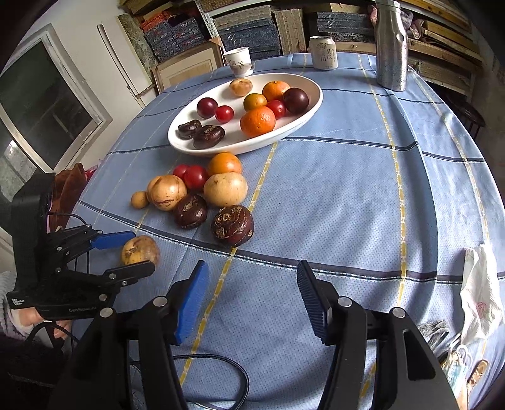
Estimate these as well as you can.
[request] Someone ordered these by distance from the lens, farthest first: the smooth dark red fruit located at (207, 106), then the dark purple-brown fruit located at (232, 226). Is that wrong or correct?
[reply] Correct.
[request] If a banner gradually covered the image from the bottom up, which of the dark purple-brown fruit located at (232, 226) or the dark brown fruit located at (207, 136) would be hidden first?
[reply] The dark purple-brown fruit.
